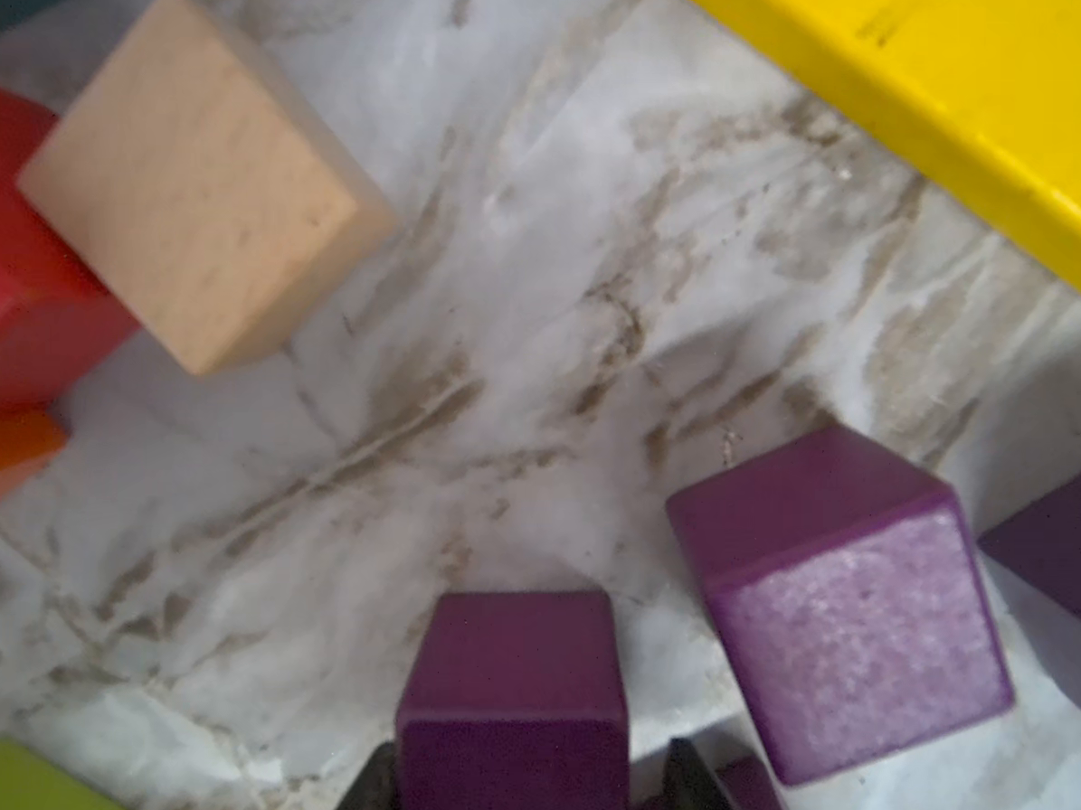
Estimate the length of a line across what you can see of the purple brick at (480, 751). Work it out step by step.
Real size ≈ 2.8 cm
Opposite edges: (399, 753), (628, 749)
Size in the image = √((628 - 399)² + (753 - 749)²) = 229 px
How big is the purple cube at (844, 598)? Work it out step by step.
Real size ≈ 3.1 cm
Opposite edges: (724, 648), (971, 546)
Size in the image = √((971 - 724)² + (648 - 546)²) = 267 px
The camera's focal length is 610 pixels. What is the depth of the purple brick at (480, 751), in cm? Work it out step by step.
Distance = focal length · real size / size in the image = 610 · 2.8 / 229 = 7.5 cm
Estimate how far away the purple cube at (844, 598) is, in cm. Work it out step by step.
Distance = focal length · real size / size in the image = 610 · 3.1 / 267 = 7.1 cm
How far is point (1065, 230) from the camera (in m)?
0.07
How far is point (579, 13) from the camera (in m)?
0.08
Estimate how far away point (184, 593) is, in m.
0.10
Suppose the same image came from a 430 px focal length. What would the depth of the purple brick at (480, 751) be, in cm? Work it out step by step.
Distance = focal length · real size / size in the image = 430 · 2.8 / 229 = 5.3 cm
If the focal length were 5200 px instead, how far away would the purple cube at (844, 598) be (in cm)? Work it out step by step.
Distance = focal length · real size / size in the image = 5200 · 3.1 / 267 = 60.4 cm
